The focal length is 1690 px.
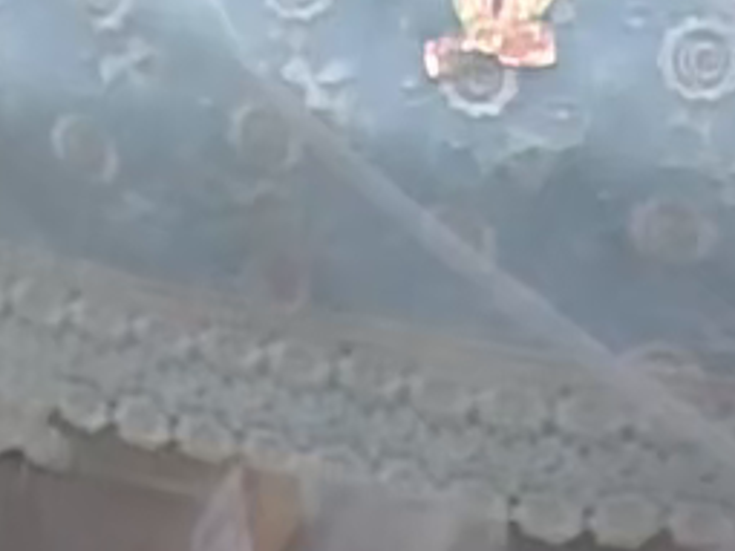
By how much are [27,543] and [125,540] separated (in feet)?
0.215

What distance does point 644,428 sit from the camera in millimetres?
531

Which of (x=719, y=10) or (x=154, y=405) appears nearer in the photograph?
(x=719, y=10)

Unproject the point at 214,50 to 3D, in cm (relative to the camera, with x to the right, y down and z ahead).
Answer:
(-4.7, -7.0, 52.7)

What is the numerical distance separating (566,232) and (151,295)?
155mm

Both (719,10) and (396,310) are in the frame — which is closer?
(719,10)

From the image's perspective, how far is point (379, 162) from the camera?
0.509m

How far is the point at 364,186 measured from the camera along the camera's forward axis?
1.690ft

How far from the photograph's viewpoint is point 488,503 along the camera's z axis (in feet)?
1.830

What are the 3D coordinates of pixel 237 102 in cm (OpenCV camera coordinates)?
(-4.0, -5.4, 53.0)

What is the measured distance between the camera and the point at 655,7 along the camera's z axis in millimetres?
486

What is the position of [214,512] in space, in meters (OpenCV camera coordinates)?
(-0.109, 0.170, 1.216)

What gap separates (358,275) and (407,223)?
0.029m

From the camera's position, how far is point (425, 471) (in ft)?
1.848

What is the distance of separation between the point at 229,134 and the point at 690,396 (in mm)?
165

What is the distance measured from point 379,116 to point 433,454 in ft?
0.389

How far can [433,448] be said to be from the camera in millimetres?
557

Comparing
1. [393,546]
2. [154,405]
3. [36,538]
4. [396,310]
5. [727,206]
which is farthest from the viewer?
[393,546]

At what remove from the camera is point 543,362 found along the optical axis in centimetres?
52.6

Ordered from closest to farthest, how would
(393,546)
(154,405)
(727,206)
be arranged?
(727,206), (154,405), (393,546)

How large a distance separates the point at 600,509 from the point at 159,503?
26.34 inches

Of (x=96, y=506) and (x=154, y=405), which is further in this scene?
(x=96, y=506)

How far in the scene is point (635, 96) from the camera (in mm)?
483
